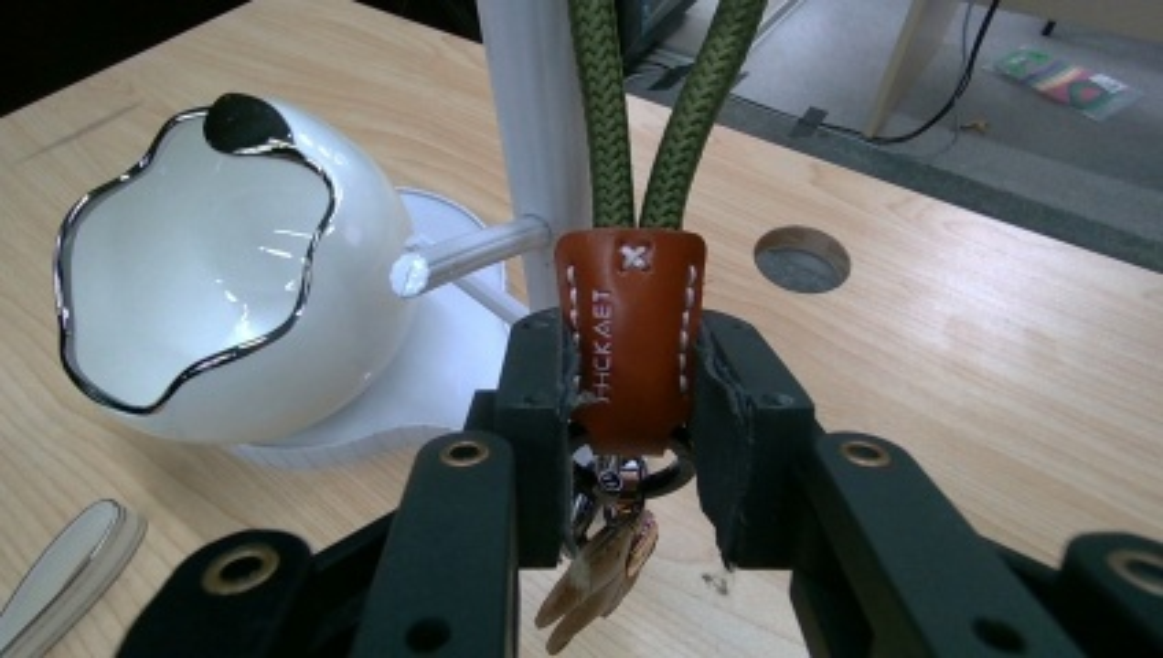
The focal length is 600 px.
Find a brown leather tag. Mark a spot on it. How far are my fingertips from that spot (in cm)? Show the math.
Where the fingertips would meet: at (627, 363), depth: about 11.2 cm
Brown leather tag: at (626, 267), depth: about 8.7 cm
Ahead = object depth - fingertip depth = 8.7 - 11.2 = -2.5 cm
Right of the fingertips: about -0.2 cm
Down from the fingertips: about -1.5 cm
Total distance = sqrt(ahead^2 + right^2 + down^2) = sqrt((-2.5)^2 + (-0.2)^2 + (-1.5)^2) = 2.9 cm
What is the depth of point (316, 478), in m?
0.25
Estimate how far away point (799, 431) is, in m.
0.07
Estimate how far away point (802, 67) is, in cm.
167.3
